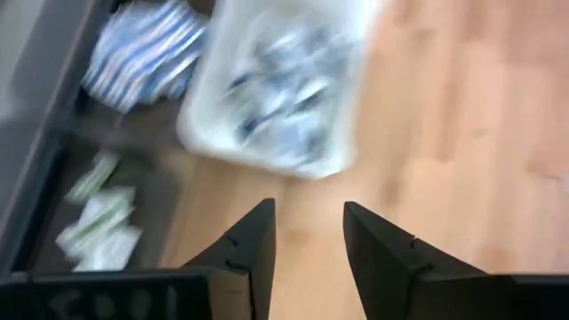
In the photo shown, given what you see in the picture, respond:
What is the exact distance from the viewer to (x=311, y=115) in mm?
304

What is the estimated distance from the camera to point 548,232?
1.073 feet

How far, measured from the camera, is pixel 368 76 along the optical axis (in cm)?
35.7

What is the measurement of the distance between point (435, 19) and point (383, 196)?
252mm

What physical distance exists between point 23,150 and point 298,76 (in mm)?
274

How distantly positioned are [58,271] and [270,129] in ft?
0.867

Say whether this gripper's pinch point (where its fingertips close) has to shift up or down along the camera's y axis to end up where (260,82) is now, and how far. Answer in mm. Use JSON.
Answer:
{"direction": "up", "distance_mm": 106}

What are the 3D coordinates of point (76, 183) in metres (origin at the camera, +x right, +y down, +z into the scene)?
(-0.227, 0.022, 0.307)

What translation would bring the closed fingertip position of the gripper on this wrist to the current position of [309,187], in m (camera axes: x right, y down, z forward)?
(0.016, 0.008, 0.218)

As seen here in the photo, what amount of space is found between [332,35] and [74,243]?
14.25 inches

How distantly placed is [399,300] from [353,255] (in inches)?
1.14

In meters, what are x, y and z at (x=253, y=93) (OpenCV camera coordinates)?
(-0.035, -0.074, 0.306)

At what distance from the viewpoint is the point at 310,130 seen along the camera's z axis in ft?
0.991

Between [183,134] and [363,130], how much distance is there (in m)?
0.211

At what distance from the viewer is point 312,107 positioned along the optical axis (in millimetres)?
304

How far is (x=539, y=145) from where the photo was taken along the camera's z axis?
1.135ft

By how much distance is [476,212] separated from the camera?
32.8 cm

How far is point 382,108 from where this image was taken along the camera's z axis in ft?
1.143

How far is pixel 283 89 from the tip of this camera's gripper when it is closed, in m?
0.217

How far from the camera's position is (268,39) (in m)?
0.323

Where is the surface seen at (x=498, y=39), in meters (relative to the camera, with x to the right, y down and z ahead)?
(0.280, -0.164, 0.378)

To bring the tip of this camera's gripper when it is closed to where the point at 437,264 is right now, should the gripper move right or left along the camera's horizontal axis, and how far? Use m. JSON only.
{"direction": "right", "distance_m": 0.023}

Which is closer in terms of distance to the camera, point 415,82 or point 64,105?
point 64,105
